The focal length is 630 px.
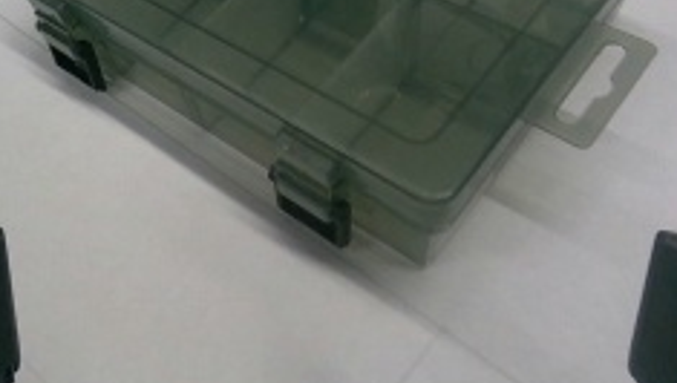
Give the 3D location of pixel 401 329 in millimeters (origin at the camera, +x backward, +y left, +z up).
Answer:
(-194, -19, -43)

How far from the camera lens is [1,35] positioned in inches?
10.62

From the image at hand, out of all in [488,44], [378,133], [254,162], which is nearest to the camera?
[378,133]

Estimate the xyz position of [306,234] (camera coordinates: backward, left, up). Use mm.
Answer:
(-213, 11, -15)

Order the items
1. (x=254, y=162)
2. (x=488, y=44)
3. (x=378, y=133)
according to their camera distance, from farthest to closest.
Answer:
(x=254, y=162) > (x=488, y=44) > (x=378, y=133)

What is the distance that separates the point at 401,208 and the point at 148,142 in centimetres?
11.1

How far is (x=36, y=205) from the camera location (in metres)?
0.225

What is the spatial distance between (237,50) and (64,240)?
0.095 metres

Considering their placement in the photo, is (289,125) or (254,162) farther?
(254,162)

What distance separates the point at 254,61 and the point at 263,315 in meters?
0.080

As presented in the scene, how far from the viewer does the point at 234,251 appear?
0.211 m

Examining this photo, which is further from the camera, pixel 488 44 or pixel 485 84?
pixel 488 44

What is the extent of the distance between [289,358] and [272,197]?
2.29 inches

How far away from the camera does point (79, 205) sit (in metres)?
0.224

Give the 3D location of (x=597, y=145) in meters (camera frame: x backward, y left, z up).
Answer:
(-0.222, -0.086, 0.015)

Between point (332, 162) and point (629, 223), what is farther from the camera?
point (629, 223)

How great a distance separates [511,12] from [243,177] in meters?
0.102

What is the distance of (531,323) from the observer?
0.634ft

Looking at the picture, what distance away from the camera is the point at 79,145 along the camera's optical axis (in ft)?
0.779

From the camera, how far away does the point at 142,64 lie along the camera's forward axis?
218 millimetres

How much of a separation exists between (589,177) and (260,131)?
0.109 metres

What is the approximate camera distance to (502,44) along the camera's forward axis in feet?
0.648

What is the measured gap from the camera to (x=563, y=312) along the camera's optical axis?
0.194 metres
